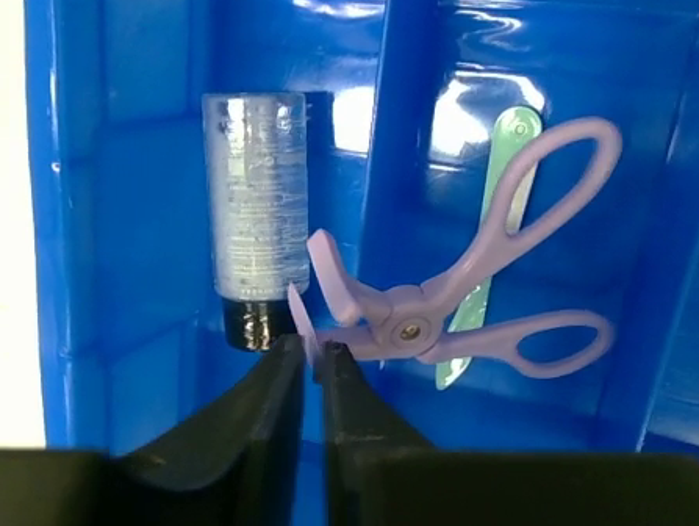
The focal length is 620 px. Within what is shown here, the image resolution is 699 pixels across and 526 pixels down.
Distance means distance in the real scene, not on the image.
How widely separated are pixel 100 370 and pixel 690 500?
0.640ft

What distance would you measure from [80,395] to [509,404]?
0.15m

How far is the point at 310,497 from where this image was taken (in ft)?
0.71

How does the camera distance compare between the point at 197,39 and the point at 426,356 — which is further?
the point at 197,39

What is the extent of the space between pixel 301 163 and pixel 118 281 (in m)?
0.07

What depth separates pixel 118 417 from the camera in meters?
0.21

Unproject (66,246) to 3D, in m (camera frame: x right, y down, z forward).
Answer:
(-0.082, -0.005, 0.175)

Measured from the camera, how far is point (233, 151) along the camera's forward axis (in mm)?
199

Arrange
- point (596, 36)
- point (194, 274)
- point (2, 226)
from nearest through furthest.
point (596, 36) < point (194, 274) < point (2, 226)

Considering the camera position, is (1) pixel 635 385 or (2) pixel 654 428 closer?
(1) pixel 635 385

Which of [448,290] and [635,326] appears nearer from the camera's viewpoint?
[448,290]

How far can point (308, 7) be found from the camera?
21.5 cm

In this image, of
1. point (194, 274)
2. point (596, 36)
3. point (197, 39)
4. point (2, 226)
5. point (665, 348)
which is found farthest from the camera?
point (2, 226)

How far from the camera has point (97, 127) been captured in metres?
0.18

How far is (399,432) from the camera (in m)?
0.09

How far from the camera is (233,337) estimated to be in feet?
0.73

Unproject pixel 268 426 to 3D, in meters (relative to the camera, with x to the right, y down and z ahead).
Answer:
(-0.012, 0.024, 0.090)

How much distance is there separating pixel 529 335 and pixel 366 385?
0.13 m

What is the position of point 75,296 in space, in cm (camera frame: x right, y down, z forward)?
(-8.2, 1.0, 18.2)

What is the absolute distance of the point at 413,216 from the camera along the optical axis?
22.5 cm

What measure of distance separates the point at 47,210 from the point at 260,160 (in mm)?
67

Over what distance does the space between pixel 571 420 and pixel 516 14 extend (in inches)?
5.62

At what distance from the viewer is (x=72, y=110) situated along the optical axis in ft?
0.55
